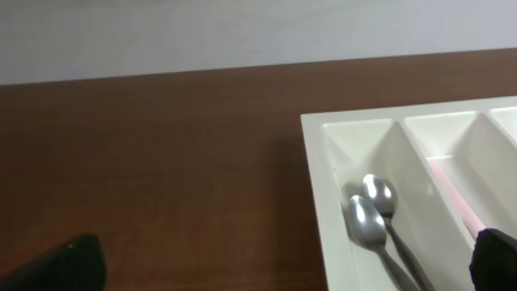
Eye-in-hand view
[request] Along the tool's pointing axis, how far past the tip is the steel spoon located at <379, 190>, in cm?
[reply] Roughly 19.3cm.
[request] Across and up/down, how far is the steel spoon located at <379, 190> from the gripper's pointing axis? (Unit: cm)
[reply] 7.4cm right / 12.8cm down.
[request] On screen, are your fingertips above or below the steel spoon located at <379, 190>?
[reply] Below.
